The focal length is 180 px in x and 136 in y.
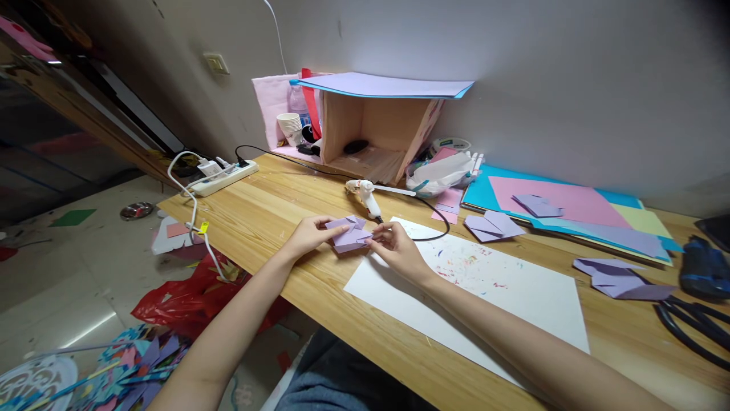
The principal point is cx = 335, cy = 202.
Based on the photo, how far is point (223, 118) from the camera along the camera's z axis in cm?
103.2

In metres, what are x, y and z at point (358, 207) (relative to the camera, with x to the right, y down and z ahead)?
(0.052, 0.016, 0.410)

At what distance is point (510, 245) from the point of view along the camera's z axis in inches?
13.20

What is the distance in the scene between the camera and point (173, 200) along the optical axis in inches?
18.23

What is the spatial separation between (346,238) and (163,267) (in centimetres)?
133.0

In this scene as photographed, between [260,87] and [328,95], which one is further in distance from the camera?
[260,87]

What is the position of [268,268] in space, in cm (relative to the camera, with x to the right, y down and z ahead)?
(-10.1, 13.1, 26.8)

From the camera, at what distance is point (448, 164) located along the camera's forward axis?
379 mm

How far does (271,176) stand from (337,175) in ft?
0.631

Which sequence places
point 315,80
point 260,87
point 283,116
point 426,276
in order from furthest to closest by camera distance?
point 283,116 → point 260,87 → point 315,80 → point 426,276

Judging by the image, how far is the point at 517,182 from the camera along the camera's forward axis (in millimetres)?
432

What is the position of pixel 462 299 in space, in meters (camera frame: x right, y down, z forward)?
(0.162, 0.166, 0.232)

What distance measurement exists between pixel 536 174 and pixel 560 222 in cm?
17.0

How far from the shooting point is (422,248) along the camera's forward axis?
333 mm

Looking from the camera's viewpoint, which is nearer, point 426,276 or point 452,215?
point 426,276

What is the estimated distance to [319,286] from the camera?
29.0 centimetres

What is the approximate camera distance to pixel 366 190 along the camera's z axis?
1.134 feet

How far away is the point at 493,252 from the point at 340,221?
11.12 inches

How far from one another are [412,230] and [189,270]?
1.316 metres

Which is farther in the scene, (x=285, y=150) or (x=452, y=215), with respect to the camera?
(x=285, y=150)

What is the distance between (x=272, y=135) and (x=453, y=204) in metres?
0.585

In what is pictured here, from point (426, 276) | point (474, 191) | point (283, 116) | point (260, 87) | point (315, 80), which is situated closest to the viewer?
point (426, 276)

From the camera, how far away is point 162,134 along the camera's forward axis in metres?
1.479
